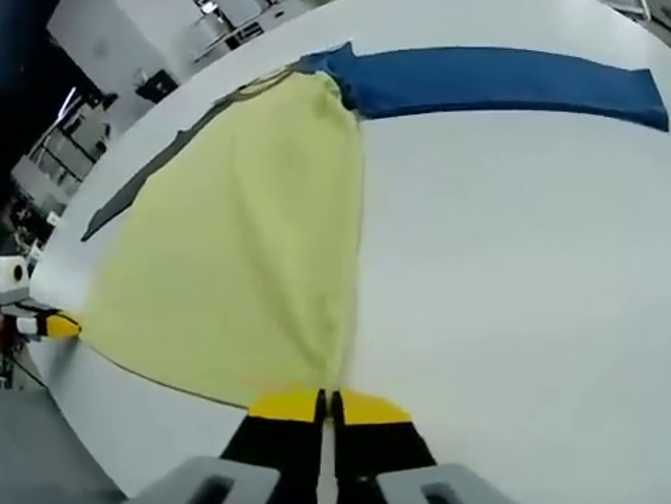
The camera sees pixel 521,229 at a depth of 12.4cm.
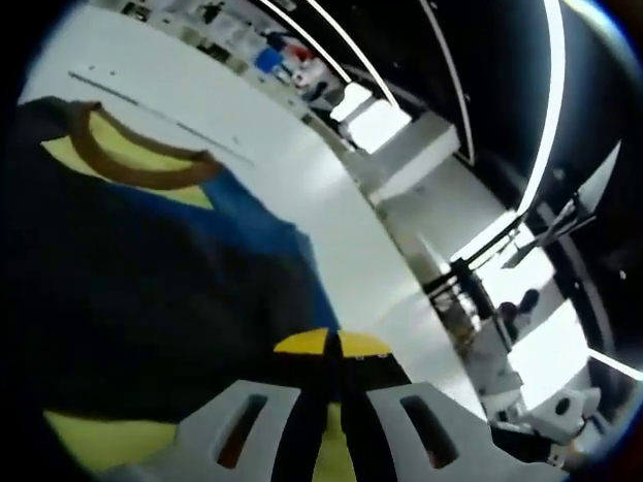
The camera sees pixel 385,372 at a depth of 7.2cm.
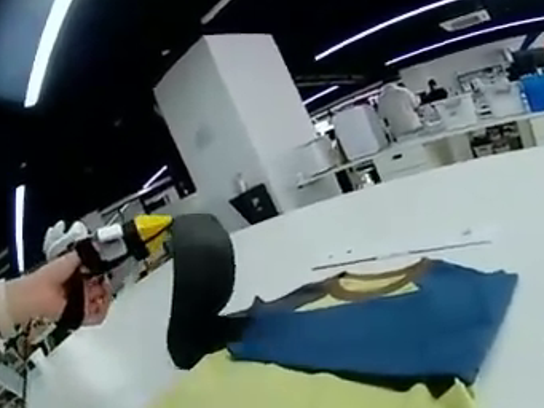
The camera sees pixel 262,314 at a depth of 43.7cm.
